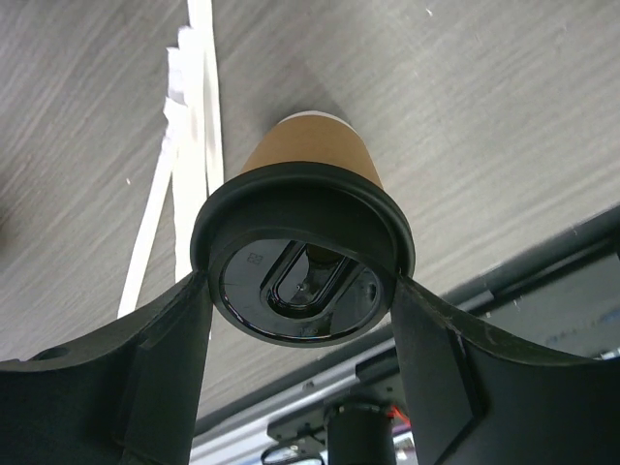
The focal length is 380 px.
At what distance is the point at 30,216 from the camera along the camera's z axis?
26.7cm

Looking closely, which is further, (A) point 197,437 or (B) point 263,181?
(A) point 197,437

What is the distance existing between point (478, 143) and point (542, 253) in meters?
0.12

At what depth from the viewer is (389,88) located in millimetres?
212

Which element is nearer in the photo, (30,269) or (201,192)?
(201,192)

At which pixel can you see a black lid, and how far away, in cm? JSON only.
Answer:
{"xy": [299, 291], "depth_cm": 14.5}

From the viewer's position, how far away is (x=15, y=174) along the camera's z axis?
0.25 m

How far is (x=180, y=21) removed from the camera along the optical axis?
19.5 centimetres

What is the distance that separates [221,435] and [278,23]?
416mm

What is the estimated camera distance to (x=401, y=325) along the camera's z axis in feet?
0.40

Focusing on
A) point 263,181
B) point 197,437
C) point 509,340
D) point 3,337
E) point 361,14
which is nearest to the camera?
point 509,340

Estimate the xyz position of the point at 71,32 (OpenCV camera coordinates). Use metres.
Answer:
(-0.127, -0.107, 0.200)

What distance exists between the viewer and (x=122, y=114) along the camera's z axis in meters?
0.22

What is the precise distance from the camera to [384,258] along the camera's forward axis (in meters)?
0.13

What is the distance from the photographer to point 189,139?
0.23 m

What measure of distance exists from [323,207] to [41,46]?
19.3cm

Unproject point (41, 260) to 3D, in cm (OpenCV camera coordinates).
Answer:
(-20.7, 2.0, 28.9)

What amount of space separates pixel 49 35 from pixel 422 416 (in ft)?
0.82

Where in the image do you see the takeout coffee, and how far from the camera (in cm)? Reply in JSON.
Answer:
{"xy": [308, 184], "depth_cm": 12.9}
